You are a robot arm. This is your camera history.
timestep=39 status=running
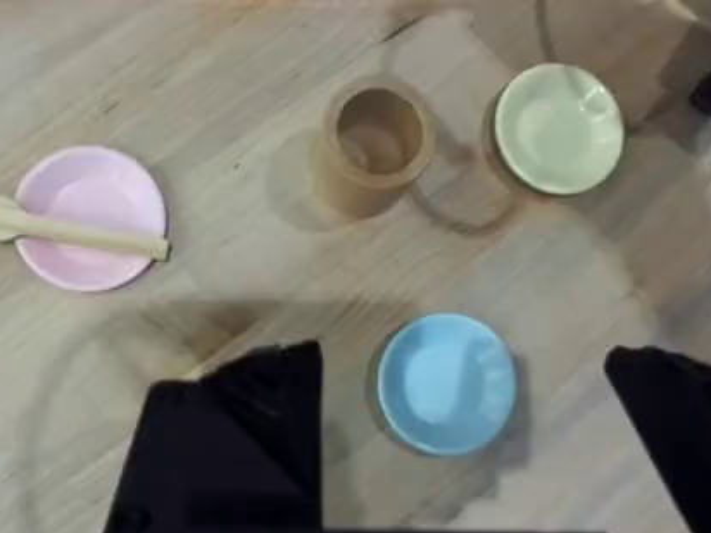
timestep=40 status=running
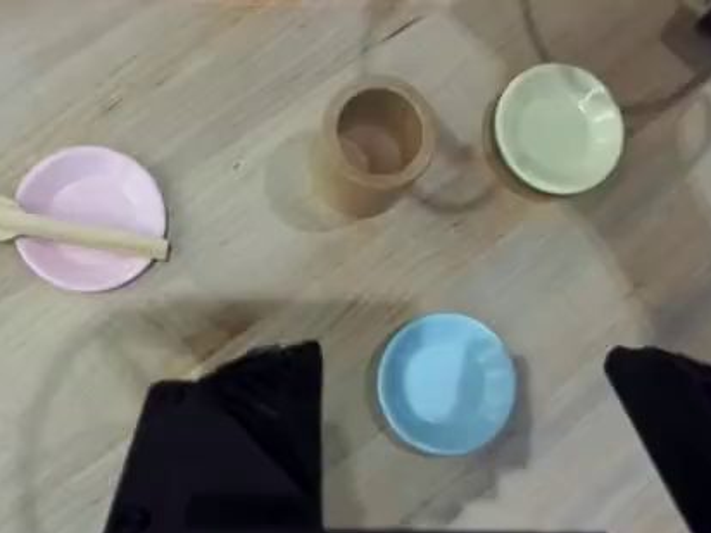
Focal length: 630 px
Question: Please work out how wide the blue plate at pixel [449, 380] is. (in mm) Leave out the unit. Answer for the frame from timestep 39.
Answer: 80

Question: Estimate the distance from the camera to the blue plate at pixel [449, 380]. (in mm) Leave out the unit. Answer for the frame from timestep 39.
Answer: 358

